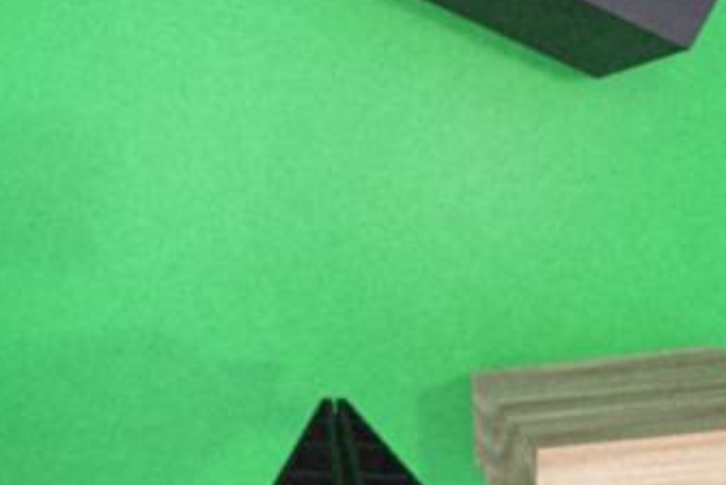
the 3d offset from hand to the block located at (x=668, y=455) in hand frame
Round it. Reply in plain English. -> Using the gripper's own axes, the move from the fingertips to the block located at (x=668, y=455) is 10 centimetres right, 1 centimetre down and 1 centimetre back.
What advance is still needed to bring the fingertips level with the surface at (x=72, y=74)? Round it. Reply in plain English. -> The along-axis distance from the fingertips to the surface at (x=72, y=74) works out to 5 centimetres.
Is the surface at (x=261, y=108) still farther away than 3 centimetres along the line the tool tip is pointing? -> Yes
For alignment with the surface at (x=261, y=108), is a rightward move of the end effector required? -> No
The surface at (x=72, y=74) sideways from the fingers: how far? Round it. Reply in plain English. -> Measured left/right from the fingertips, the surface at (x=72, y=74) sits 10 centimetres left.
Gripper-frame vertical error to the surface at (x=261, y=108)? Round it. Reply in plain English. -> For the arm to point straight at the surface at (x=261, y=108), its up/down shift in the gripper's own frame is 10 centimetres up.
